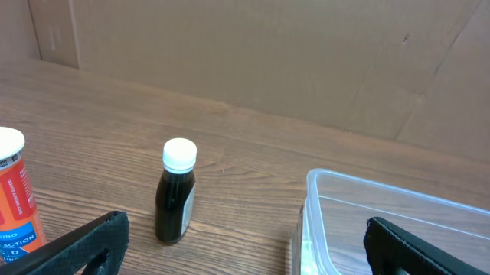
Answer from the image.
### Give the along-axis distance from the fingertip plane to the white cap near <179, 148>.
12.5cm along the approach axis.

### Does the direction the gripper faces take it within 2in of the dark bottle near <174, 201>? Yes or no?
no

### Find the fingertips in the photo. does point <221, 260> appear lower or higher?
Point <221, 260> is lower in the photo.

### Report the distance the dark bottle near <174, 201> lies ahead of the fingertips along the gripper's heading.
Close to 11.1cm.

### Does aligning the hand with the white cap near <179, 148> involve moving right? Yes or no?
no

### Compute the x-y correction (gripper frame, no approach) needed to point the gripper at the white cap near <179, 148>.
Shift 5.9cm left and 3.4cm down.

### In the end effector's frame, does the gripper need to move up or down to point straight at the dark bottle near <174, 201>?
Move down.

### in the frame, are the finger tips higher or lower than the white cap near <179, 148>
The finger tips are lower in the frame.

